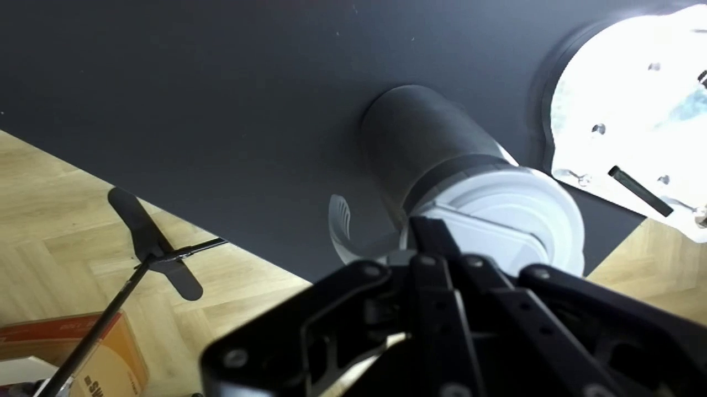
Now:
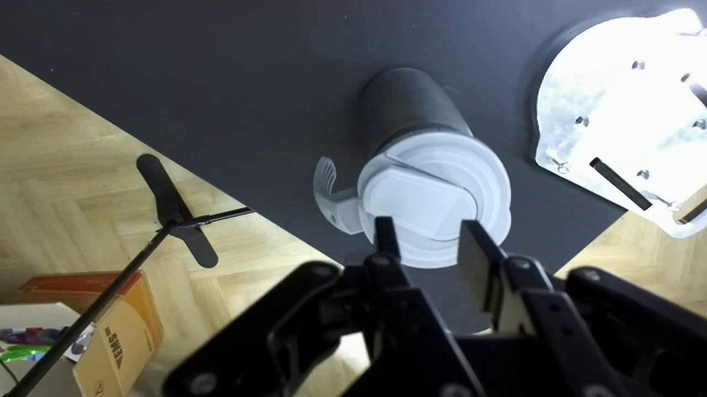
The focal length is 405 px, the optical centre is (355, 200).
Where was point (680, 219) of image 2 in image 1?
[701, 222]
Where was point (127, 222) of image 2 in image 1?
[102, 260]
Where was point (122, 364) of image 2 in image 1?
out of view
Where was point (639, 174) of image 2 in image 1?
[659, 179]
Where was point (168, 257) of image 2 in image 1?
[149, 292]
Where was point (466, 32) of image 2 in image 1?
[470, 42]
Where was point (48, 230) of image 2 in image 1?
[15, 276]
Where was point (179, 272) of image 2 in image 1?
[162, 307]
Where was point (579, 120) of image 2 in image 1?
[595, 128]
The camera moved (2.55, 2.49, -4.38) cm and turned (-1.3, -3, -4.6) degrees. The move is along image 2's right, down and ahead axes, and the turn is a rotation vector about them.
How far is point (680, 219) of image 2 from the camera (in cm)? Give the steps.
Same point in image 1: (701, 222)
Lens distortion: small
Without the rotation = (701, 222) rotated by (1.3, 3, 4.6) degrees = (736, 243)
Disparity in x = 736 - 680 = 56 px
Pixels from centre = 736 - 355 = 381 px
Depth = (focal length · move right - pixels from centre · move ahead) / disparity = (405 · 2.55 - 381 · (-4.38)) / 56 = (1032.75 - (-1668.78)) / 56 = 2701.53 / 56 = 48.2 cm
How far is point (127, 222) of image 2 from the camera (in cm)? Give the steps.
Same point in image 1: (102, 260)
Lens distortion: small
Without the rotation = (102, 260) rotated by (1.3, 3, 4.6) degrees = (128, 230)
Disparity in y = 230 - 222 = 8 px, too small to triangulate
Depth ≈ 137.3 cm
